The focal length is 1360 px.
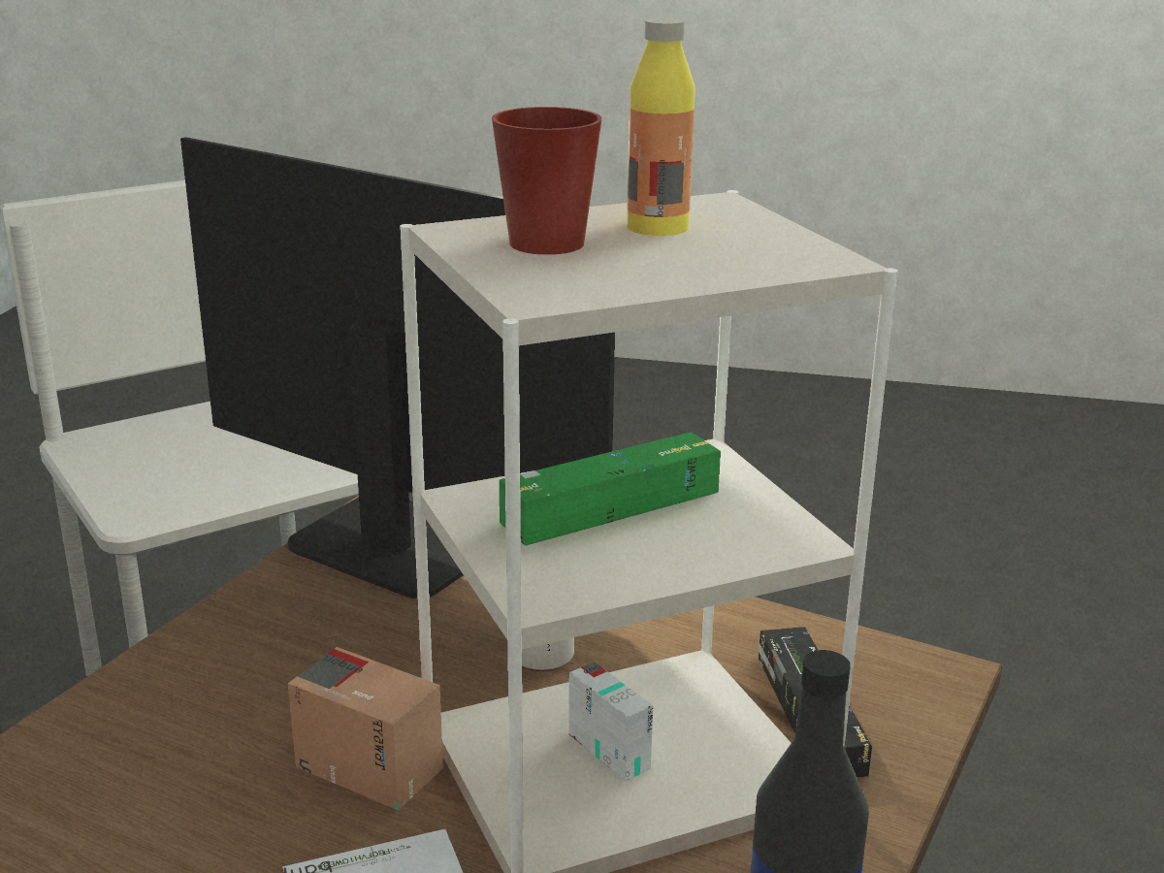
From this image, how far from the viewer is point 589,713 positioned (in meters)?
1.228

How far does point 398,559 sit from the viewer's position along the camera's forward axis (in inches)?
62.00

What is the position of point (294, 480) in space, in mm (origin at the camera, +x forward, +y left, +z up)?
(2102, 443, -68)

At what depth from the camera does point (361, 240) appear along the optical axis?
4.845ft

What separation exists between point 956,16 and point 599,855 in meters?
2.706

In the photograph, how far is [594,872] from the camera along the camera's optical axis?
3.685 ft

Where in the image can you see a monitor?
[343, 349]

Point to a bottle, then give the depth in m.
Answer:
[813, 785], 0.895 m

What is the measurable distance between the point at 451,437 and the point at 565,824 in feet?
1.625

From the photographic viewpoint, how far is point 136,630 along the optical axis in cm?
199.8

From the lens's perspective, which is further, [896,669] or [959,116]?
[959,116]

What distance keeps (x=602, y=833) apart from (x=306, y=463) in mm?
1146

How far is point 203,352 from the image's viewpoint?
7.614 feet

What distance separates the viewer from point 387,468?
60.66 inches

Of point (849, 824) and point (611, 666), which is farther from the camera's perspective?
point (611, 666)

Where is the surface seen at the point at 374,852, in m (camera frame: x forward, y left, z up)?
(1.128, 0.171, -0.344)

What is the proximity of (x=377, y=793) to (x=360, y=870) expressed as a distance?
0.100 m

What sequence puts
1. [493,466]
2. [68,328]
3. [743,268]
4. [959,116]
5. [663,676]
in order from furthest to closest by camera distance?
[959,116] > [68,328] > [493,466] > [663,676] > [743,268]

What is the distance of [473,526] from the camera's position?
1136mm
